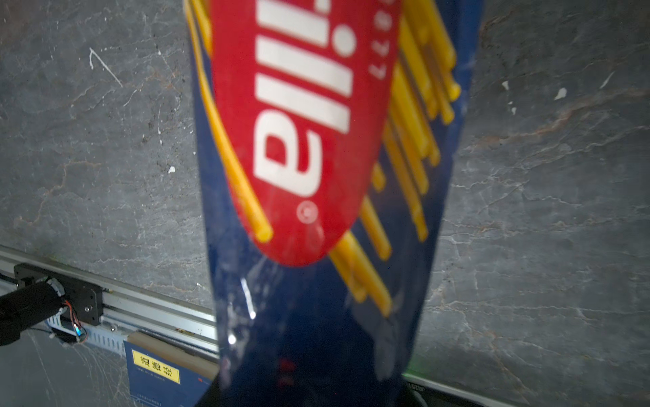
deeper of point (x=111, y=83) and the rail at (x=158, y=313) ... The rail at (x=158, y=313).
farther from lens, point (x=173, y=304) or point (x=498, y=386) ... Point (x=173, y=304).
point (x=130, y=133) distance to camera ... 33.1cm.
the rail at (x=158, y=313) distance from point (x=173, y=304) ... 3.8cm.
distance from camera to point (x=518, y=27) ... 21.3cm.
3D distance between point (x=130, y=133) and point (x=567, y=98) ... 51.7cm.
point (x=518, y=27) to point (x=111, y=83) straight line ... 49.1cm.
camera range to point (x=122, y=213) ... 36.1cm.
